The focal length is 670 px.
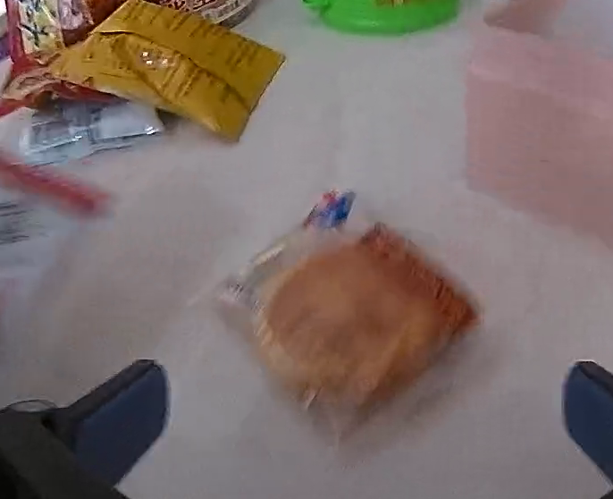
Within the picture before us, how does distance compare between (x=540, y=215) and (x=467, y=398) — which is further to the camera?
(x=540, y=215)

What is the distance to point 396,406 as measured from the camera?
7.35 inches

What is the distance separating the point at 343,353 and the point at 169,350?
0.068m

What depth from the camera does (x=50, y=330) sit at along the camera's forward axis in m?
0.228

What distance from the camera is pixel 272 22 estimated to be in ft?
1.302

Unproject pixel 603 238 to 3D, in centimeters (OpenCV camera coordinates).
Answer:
(10.5, -0.3, 22.0)

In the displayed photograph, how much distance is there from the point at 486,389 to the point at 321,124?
0.158 m

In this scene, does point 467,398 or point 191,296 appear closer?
point 467,398

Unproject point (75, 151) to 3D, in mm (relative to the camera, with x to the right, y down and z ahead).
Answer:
(-113, -46, 308)

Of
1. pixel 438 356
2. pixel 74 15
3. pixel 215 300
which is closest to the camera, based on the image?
pixel 438 356

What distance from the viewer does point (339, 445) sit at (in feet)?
0.589

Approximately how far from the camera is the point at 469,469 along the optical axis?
168 mm

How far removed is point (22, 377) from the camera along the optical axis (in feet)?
0.699

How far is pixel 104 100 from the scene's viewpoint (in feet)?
1.031

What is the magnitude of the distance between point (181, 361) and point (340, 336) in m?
0.060

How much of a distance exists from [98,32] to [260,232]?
0.141 meters

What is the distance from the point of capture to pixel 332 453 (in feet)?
0.585

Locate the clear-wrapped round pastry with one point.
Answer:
(354, 312)
